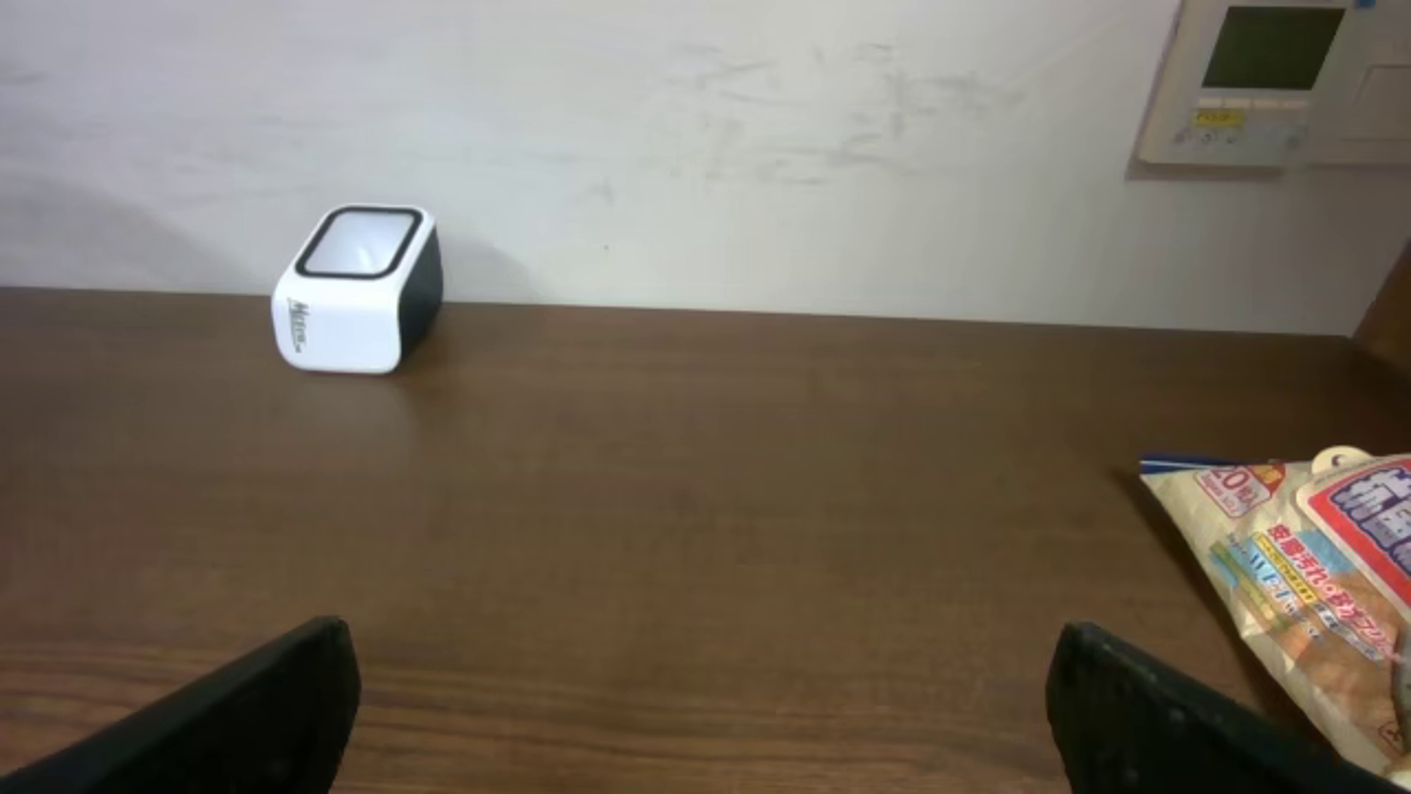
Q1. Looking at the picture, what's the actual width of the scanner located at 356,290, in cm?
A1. My estimate is 11.9 centimeters.

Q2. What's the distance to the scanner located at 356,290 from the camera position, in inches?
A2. Depth: 19.3 inches.

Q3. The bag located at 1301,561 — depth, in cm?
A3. Approximately 30.8 centimeters.

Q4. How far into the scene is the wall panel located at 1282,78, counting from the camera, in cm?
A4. Maybe 52.5 centimeters.

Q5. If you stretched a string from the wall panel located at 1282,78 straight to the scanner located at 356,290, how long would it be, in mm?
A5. 689 millimeters or so.

